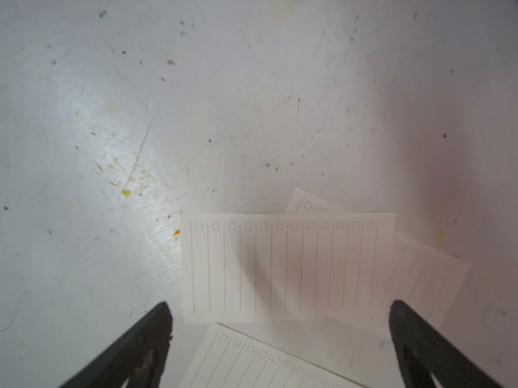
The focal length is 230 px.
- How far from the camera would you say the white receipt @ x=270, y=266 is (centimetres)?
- 15.4 cm
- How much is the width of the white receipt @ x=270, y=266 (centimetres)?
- 7.1 cm
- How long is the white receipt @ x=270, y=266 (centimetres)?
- 13.9 cm
